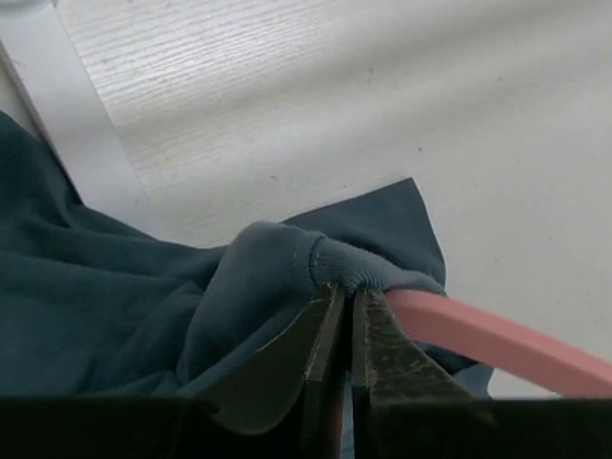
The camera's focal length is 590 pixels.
**Question:** Does the camera see the spot at pixel 35,200 from a shorter distance than the spot at pixel 335,237?
**Answer:** Yes.

**Question:** Does the camera see the spot at pixel 53,67 from a shorter distance than the spot at pixel 450,293?
**Answer:** Yes.

**Question:** Does the camera see the spot at pixel 358,262 from a shorter distance than the spot at pixel 585,149?
**Answer:** Yes.

